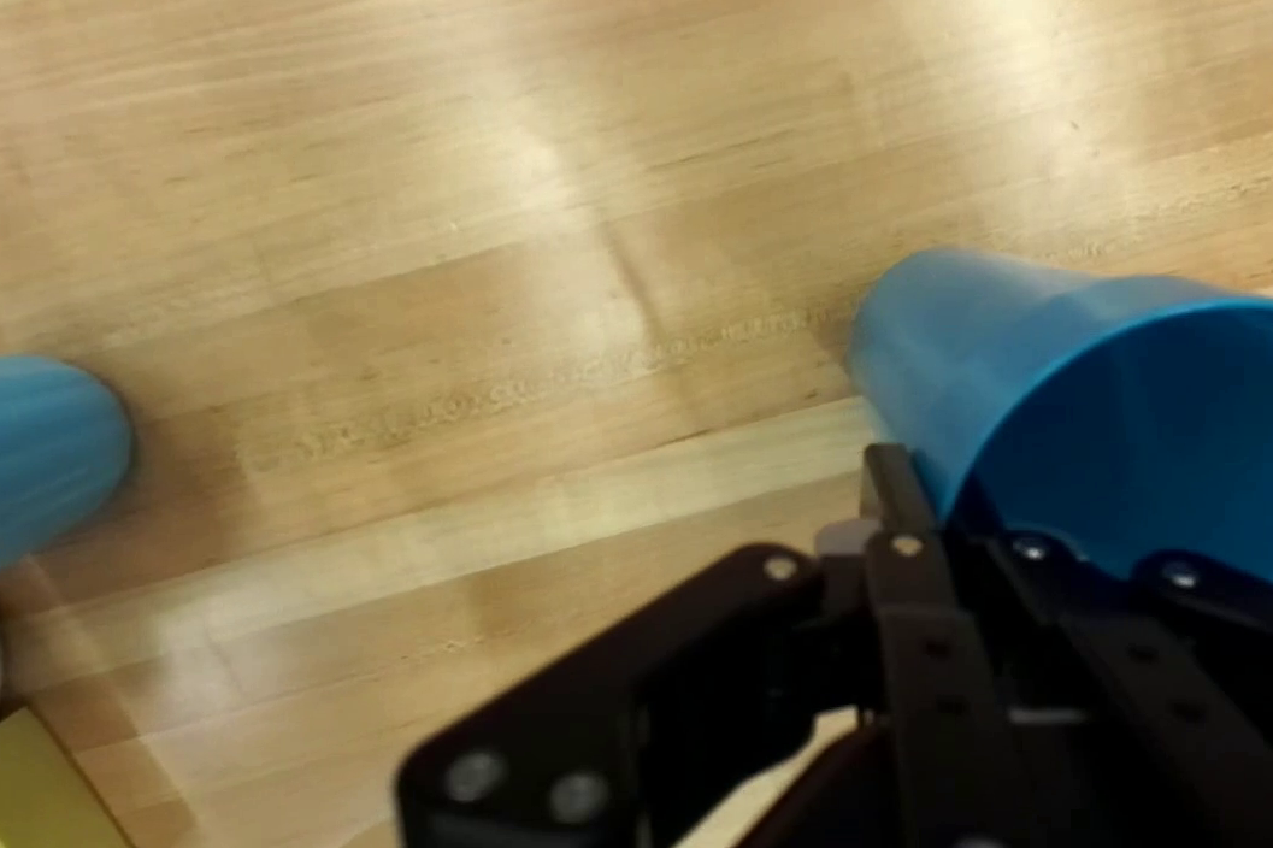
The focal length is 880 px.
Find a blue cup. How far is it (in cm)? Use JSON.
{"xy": [58, 416], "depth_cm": 25.8}
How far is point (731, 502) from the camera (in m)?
0.312
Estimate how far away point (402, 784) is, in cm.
8.1
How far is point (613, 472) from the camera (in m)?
0.306
